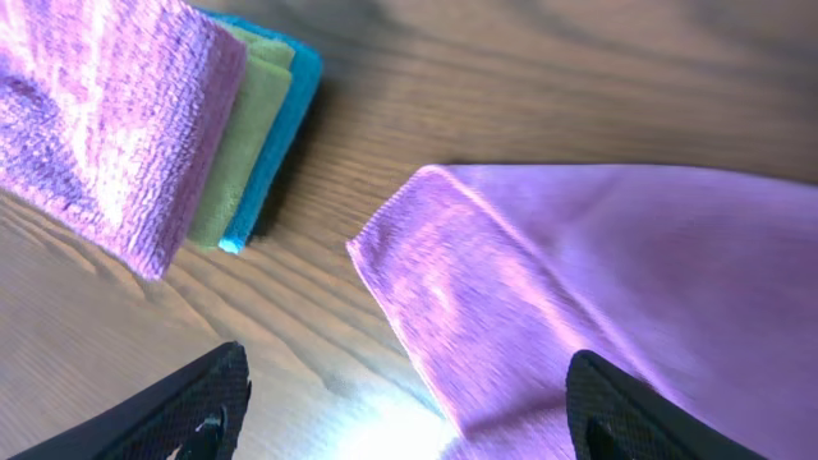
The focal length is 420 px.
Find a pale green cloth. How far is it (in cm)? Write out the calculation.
Location: (265, 84)
Endpoints: (229, 221), (258, 36)
Size in the image = sqrt((258 - 229)^2 + (221 - 36)^2) = 187 px
Actual size ≈ 10.2 cm
Distance = focal length * actual size / size in the image = 420 * 10.2 / 187 = 22.9 cm
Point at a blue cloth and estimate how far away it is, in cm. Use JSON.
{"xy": [304, 69], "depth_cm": 25.0}
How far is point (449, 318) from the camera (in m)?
0.212
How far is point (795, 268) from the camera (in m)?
0.165
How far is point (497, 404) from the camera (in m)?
0.194
